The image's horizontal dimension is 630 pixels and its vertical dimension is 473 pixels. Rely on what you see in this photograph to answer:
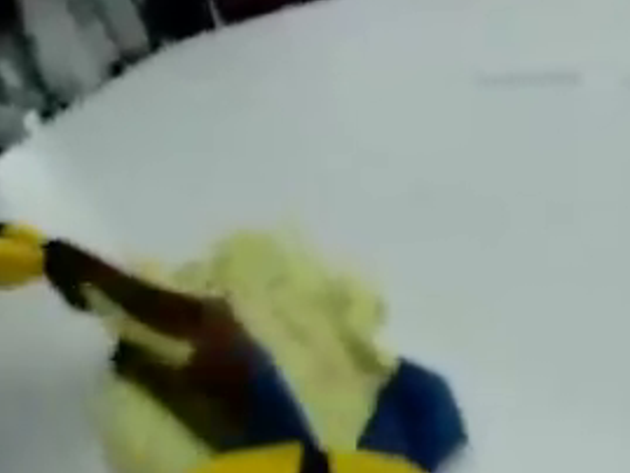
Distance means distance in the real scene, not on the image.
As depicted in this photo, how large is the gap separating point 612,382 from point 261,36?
1156mm

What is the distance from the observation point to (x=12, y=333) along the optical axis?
1.363 feet

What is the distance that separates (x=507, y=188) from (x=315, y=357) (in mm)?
191

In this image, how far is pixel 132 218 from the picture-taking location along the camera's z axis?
0.518m

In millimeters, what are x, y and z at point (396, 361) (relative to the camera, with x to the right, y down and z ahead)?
(37, 56, 212)

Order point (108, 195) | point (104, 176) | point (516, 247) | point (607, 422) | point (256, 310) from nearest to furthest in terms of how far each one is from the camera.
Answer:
point (607, 422), point (256, 310), point (516, 247), point (108, 195), point (104, 176)

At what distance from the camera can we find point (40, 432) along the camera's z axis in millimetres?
290

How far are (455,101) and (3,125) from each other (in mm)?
5954

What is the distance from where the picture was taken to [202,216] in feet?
1.510

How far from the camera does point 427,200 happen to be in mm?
349

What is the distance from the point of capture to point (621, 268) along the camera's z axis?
0.752 feet

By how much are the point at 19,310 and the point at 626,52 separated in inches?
27.45

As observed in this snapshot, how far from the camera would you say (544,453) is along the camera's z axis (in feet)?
0.572

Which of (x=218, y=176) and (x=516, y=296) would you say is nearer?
(x=516, y=296)

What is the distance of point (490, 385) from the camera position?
8.35 inches

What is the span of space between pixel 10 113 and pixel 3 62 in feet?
2.131

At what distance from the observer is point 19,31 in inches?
188.86

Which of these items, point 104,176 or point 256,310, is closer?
point 256,310

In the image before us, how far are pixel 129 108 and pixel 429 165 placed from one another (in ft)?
2.866

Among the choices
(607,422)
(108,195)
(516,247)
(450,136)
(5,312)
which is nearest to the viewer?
(607,422)

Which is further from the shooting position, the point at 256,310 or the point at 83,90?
the point at 83,90

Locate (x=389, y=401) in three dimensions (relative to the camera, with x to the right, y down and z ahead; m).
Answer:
(0.032, 0.071, 0.202)

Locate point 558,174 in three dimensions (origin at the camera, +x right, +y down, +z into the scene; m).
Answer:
(0.171, -0.042, 0.313)
